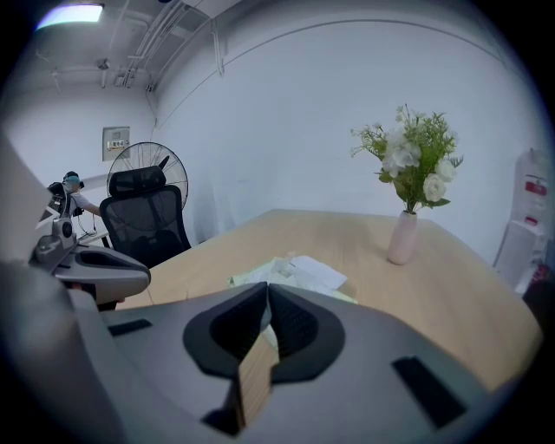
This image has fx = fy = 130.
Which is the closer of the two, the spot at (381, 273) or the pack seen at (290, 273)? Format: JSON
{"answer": "pack seen at (290, 273)"}
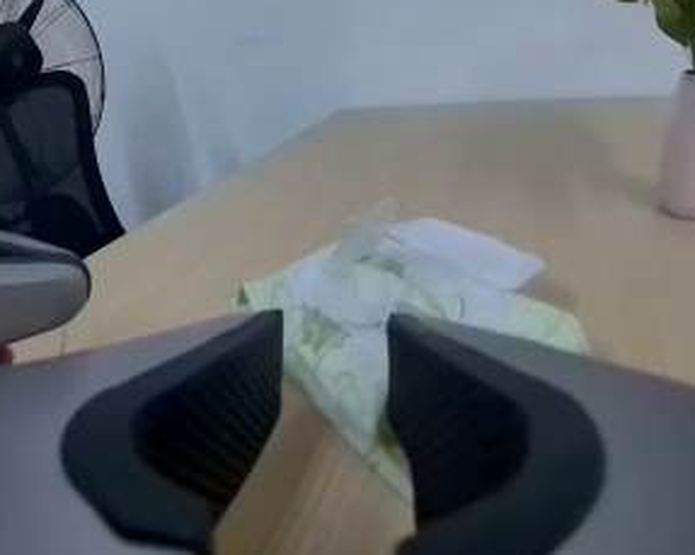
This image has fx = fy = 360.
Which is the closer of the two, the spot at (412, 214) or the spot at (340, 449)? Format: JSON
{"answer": "spot at (340, 449)"}
